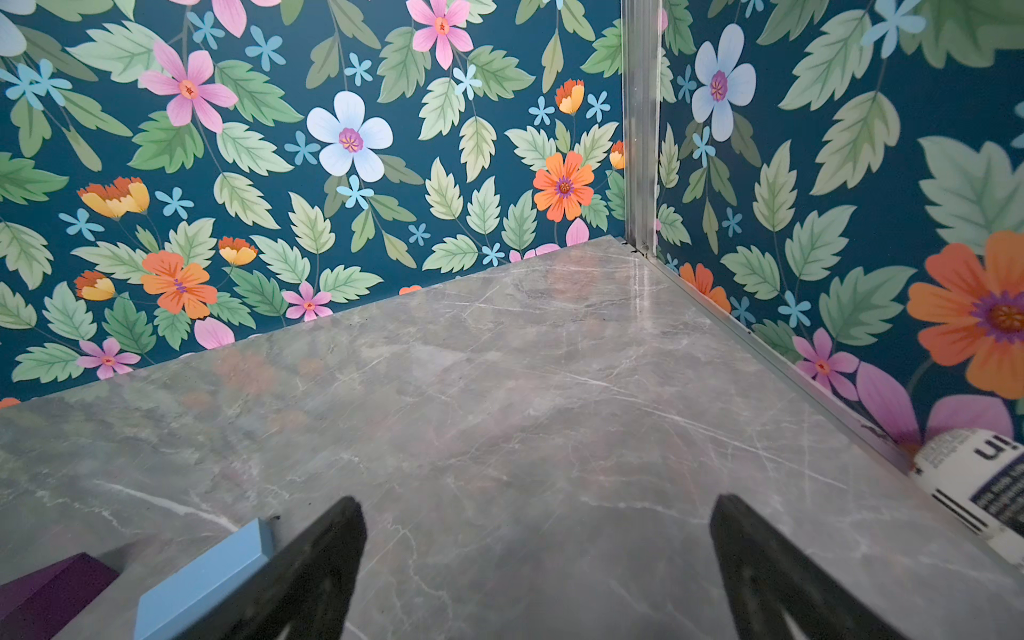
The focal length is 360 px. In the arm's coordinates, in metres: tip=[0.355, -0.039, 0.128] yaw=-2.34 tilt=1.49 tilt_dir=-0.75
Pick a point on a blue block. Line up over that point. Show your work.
Blue block: at (183, 598)
Going straight down, the gripper lands: below the picture
Error right in the picture ≈ -0.215 m
Error up in the picture ≈ 0.040 m
Picture right, in the arm's axes = (cos(yaw), sin(yaw)) = (cos(-2.34), sin(-2.34)) = (-0.696, -0.718)
Picture up, in the arm's axes = (-sin(yaw), cos(yaw)) = (0.718, -0.696)
Move = error right * picture right + error up * picture up = -0.215 * (-0.696, -0.718) + 0.040 * (0.718, -0.696) = (0.178, 0.127) m
New position = tip + move = (0.355, -0.039) + (0.178, 0.127) = (0.533, 0.088) m
Length of the move = sqrt(0.178^2 + 0.127^2) = 0.219 m
Lined up to begin with (within 0.02 m)? 0.219 >= 0.02, so no
